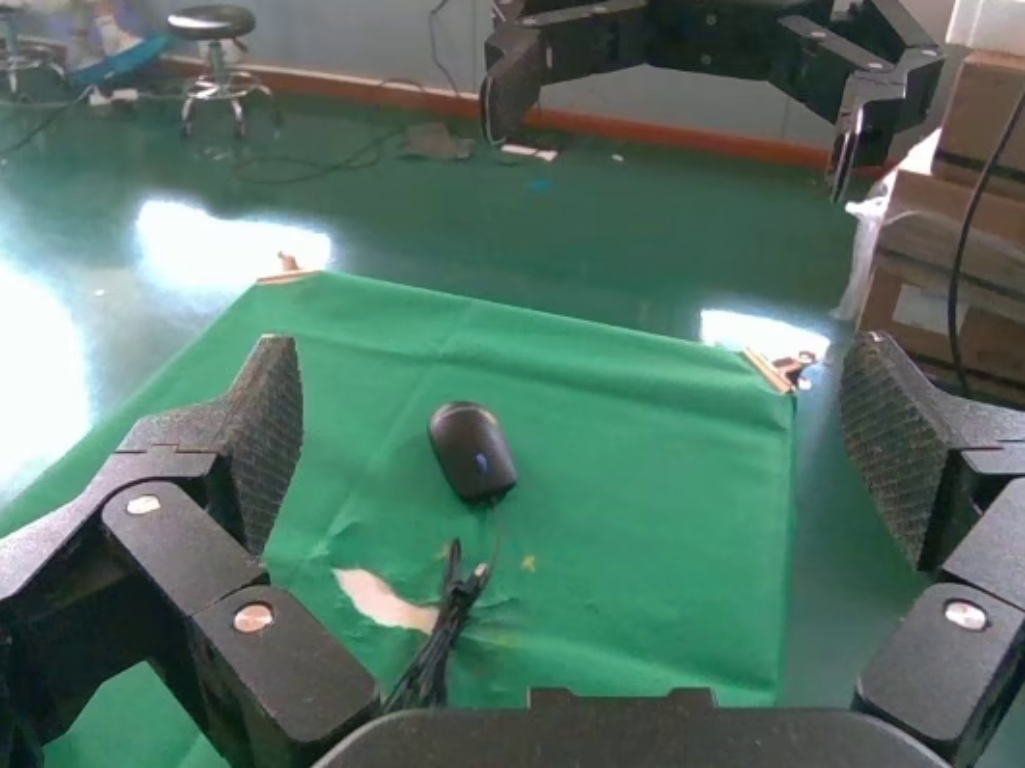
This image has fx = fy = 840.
The span of the mouse at pixel [471, 446] from edge to edge is 2.5 inches.
At full length, the mouse at pixel [471, 446] measures close to 3.8 inches.
